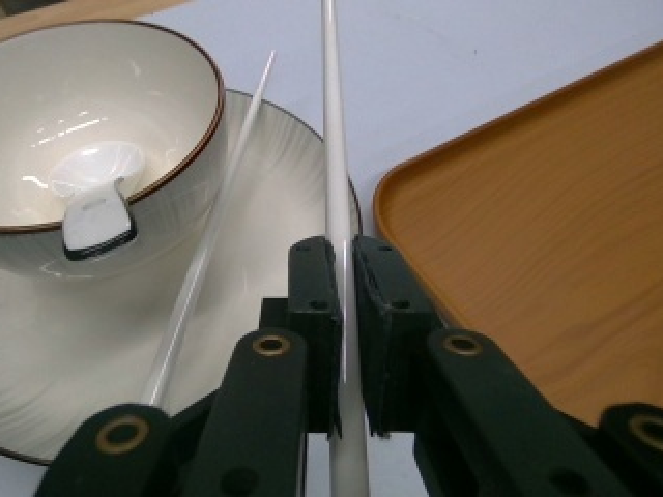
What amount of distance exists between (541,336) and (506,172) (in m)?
0.091

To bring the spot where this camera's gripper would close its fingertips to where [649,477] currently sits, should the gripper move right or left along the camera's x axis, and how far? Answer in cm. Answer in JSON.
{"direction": "right", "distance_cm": 3.6}

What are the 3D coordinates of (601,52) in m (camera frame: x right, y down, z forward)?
(0.178, -0.129, 0.312)

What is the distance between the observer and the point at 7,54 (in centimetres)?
17.1

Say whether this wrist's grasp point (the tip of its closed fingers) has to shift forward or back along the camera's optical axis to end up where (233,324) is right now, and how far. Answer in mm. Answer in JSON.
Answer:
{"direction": "forward", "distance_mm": 66}

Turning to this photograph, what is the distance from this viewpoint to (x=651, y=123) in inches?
10.64

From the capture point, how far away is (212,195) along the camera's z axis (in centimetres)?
17.0

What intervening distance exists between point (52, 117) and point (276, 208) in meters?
0.105

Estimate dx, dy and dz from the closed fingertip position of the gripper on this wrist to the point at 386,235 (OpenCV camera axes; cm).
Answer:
(2.4, -1.3, 8.8)

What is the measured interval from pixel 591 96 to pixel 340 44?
0.515 ft

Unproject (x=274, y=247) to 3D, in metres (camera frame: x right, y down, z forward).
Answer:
(-0.026, 0.000, 0.201)

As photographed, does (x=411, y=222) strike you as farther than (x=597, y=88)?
No

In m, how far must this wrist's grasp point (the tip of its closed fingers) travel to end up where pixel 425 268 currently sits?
0.100

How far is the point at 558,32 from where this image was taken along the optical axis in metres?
0.324

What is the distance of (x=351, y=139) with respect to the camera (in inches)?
9.96

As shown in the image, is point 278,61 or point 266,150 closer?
point 266,150

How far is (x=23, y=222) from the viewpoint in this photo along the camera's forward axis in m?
0.167

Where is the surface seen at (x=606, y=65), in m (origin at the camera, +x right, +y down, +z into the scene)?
(0.176, -0.118, 0.304)

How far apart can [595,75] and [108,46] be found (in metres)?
0.267

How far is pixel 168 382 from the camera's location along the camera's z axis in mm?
164

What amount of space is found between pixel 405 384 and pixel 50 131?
186 mm

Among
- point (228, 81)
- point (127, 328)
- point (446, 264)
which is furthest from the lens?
point (228, 81)

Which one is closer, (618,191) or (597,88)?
(618,191)

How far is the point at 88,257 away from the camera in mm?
98

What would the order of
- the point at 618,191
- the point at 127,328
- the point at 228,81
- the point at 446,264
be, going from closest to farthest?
1. the point at 127,328
2. the point at 446,264
3. the point at 618,191
4. the point at 228,81

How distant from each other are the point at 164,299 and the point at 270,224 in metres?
0.058

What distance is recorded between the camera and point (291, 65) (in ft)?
0.945
